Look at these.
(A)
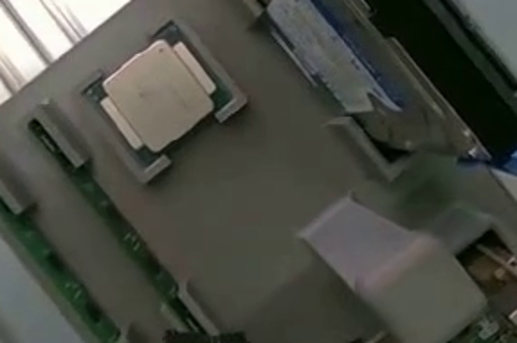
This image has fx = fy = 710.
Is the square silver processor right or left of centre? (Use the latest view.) left
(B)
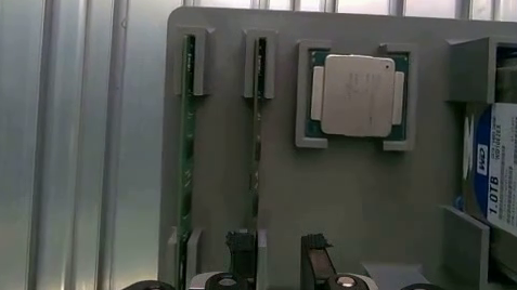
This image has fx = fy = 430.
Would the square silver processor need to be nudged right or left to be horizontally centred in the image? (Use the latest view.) left
